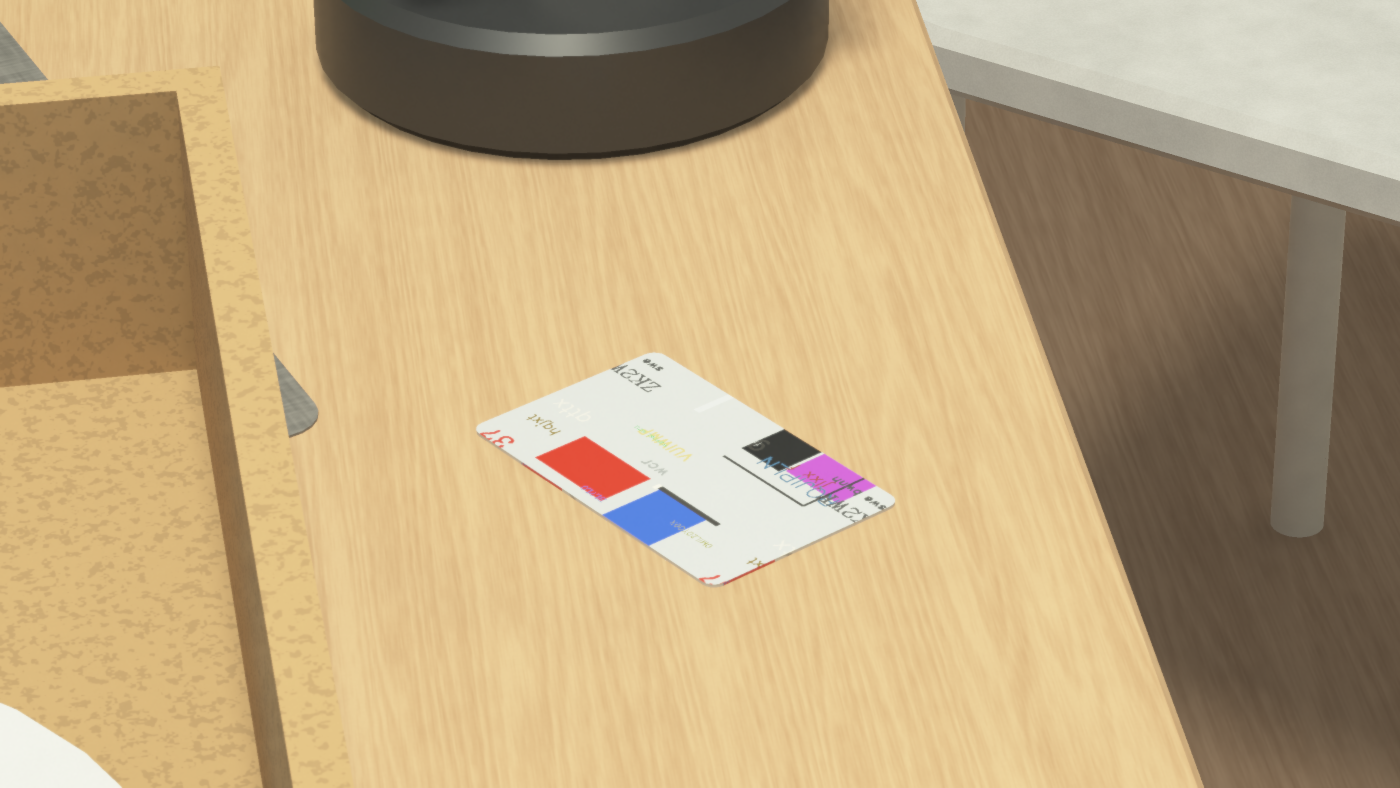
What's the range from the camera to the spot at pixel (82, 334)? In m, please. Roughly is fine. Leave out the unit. 1.08
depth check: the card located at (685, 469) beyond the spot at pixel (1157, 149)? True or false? False.
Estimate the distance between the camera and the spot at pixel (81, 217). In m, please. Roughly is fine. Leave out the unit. 1.06
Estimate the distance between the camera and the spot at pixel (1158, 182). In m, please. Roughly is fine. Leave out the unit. 2.82
